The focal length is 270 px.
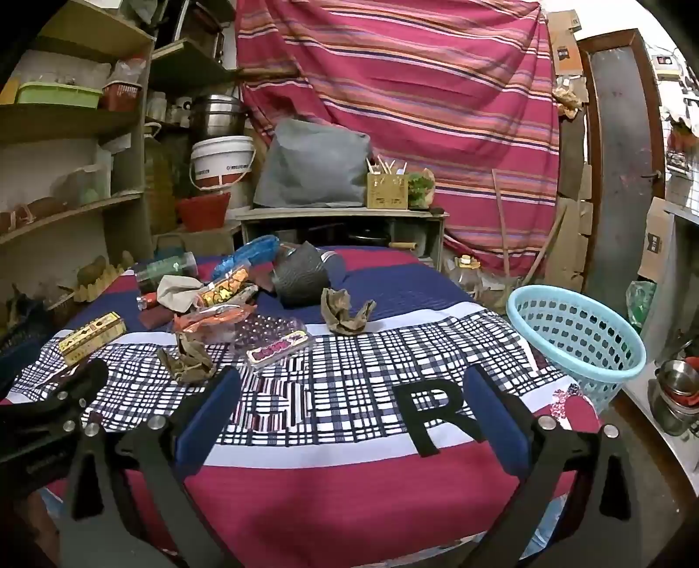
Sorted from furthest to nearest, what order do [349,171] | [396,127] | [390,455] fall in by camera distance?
1. [396,127]
2. [349,171]
3. [390,455]

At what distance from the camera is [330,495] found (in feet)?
0.418

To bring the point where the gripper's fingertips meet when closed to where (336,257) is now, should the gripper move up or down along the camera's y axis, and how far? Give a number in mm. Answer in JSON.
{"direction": "up", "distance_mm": 84}

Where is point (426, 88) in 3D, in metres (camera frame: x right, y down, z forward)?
(0.375, -0.990, 1.035)

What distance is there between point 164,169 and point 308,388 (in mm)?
1134

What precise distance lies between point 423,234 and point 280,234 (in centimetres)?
55.2

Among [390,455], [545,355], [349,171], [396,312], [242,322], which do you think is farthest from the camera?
[349,171]

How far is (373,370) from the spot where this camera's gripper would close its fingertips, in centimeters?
12.2

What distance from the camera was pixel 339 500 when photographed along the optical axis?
4.87 inches

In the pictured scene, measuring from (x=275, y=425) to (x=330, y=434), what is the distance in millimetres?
44

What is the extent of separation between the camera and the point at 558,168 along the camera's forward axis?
121.2 cm

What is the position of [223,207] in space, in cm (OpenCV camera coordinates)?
(-47.5, -29.5, 88.9)

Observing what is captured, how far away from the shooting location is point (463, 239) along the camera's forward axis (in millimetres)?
1378

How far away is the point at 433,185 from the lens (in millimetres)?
1118

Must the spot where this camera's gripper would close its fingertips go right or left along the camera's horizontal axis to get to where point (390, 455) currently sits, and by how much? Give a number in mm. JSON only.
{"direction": "right", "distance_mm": 26}

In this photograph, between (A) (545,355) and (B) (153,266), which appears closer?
(A) (545,355)

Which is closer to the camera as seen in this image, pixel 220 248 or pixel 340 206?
pixel 220 248

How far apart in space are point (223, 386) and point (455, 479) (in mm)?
151

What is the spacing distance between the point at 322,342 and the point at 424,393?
0.127 m

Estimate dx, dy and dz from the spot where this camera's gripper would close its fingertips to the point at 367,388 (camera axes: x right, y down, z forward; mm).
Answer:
(13, 51, 93)

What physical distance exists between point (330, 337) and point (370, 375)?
80mm

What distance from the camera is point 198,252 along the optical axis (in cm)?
80.0

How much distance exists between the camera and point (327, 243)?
113.5 centimetres

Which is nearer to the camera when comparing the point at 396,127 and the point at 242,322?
the point at 242,322

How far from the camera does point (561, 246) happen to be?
1.361m

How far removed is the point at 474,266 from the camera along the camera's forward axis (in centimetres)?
115.0

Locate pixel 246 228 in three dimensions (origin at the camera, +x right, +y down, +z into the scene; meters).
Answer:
(-0.381, -0.214, 0.912)
